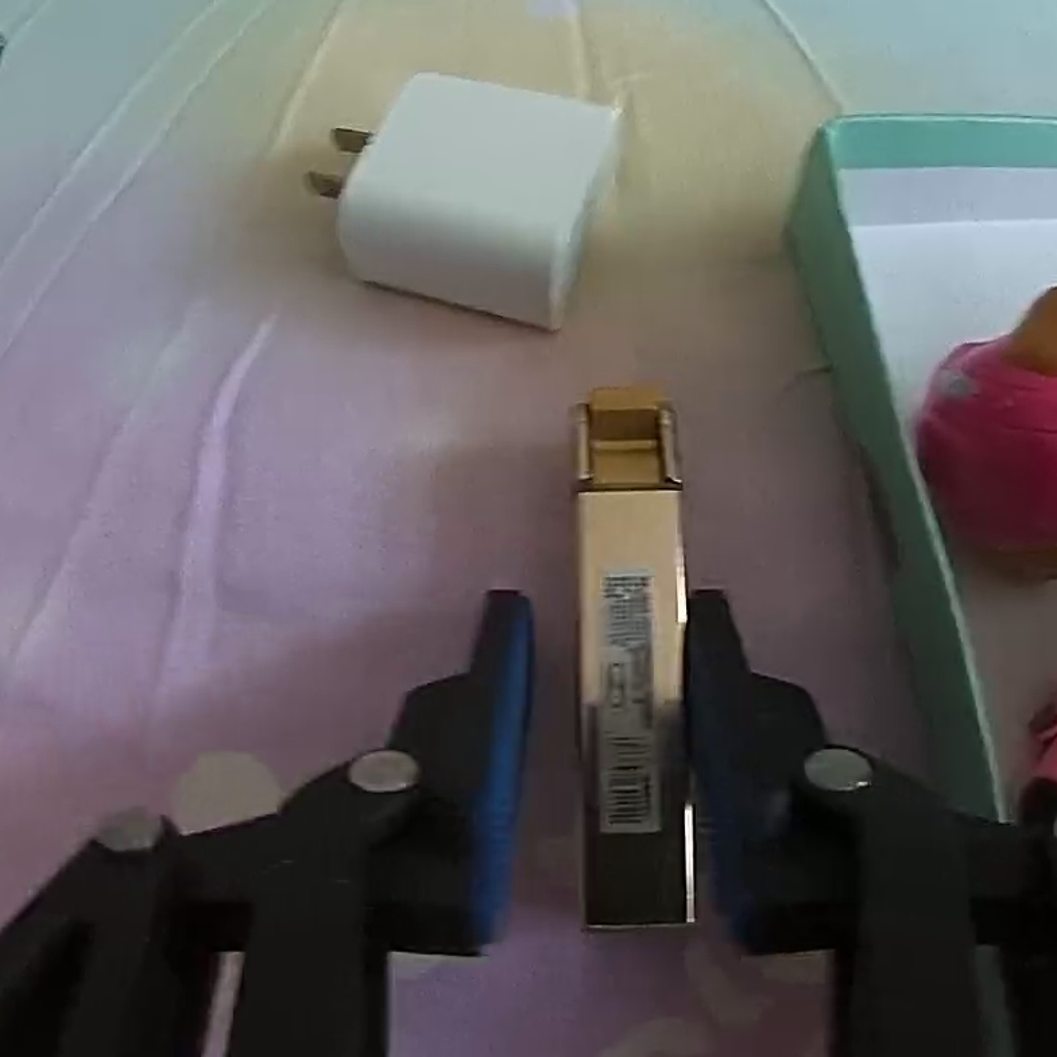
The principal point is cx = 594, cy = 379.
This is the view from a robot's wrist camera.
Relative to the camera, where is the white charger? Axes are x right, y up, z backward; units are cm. -2.2, 3.5, -13.9
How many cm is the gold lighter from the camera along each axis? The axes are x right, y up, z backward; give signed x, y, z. 0.5, -4.8, -10.4
